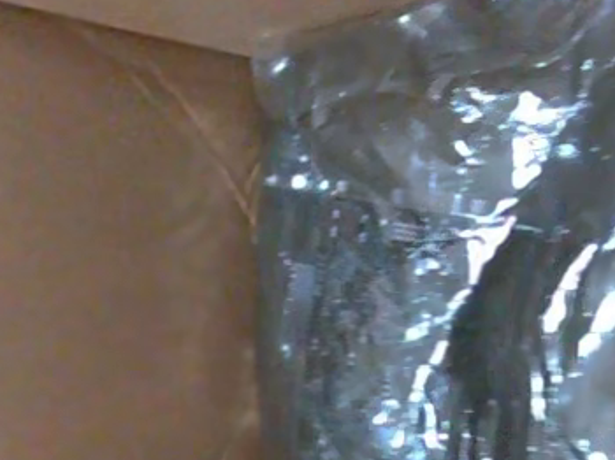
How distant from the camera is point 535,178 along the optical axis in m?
0.168

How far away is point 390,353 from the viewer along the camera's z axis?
0.205 m

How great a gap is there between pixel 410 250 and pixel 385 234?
1.1 cm

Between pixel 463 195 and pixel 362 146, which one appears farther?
pixel 362 146

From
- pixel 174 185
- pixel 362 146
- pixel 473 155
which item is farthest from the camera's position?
pixel 174 185

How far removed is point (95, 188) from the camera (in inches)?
9.11

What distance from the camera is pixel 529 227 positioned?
0.170 meters

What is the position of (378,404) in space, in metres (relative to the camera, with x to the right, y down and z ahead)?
(0.022, 0.053, 0.208)

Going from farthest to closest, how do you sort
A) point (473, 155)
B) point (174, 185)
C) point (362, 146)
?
point (174, 185) > point (362, 146) > point (473, 155)

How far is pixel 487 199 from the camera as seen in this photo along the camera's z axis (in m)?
0.179

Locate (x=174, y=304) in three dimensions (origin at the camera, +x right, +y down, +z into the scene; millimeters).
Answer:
(-45, 26, 247)

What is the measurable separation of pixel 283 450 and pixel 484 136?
0.450 ft

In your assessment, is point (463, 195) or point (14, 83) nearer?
point (463, 195)

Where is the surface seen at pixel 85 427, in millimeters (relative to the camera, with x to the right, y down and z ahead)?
(-70, 63, 228)

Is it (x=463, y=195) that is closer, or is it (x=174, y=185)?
(x=463, y=195)

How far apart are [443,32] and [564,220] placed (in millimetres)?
67

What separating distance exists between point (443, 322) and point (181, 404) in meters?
0.106

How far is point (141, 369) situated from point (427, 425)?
0.101 m

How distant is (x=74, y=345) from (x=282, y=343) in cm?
6.8

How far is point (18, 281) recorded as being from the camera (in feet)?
0.713

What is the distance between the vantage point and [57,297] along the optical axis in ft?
0.734

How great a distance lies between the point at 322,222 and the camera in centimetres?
23.0

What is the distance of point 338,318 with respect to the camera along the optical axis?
8.77 inches
